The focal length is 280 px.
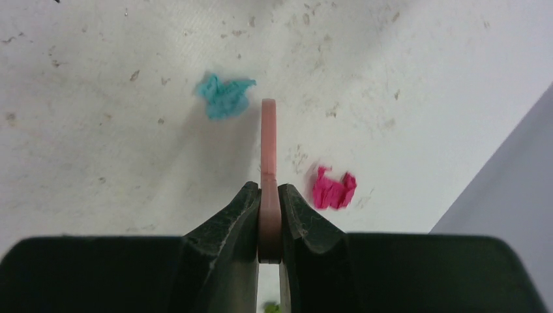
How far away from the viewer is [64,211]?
0.852ft

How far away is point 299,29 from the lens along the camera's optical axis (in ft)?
0.908

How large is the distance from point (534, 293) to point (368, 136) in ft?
1.158

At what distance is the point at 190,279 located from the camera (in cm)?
3.7

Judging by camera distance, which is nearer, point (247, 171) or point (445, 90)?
point (247, 171)

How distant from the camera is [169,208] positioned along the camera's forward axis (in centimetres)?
30.0

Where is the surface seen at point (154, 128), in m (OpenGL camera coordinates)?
(-0.111, 0.025, -0.262)

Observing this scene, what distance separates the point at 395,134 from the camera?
0.384 metres

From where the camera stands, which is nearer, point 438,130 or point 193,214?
point 193,214

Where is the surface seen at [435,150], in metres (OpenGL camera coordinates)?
(0.248, 0.008, -0.432)

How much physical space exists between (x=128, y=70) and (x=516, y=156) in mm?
619

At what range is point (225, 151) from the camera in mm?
299

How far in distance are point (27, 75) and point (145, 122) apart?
8.8cm

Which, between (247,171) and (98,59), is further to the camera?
(247,171)

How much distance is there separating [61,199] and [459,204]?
59.9 centimetres

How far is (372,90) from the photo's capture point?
0.341m

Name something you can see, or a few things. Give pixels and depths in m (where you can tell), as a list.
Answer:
- teal scrap (225, 96): 0.274 m
- magenta scrap (334, 188): 0.363 m
- hand brush (268, 150)
- scuffed white table (98, 163): 0.255 m

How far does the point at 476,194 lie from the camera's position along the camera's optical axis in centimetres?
51.6
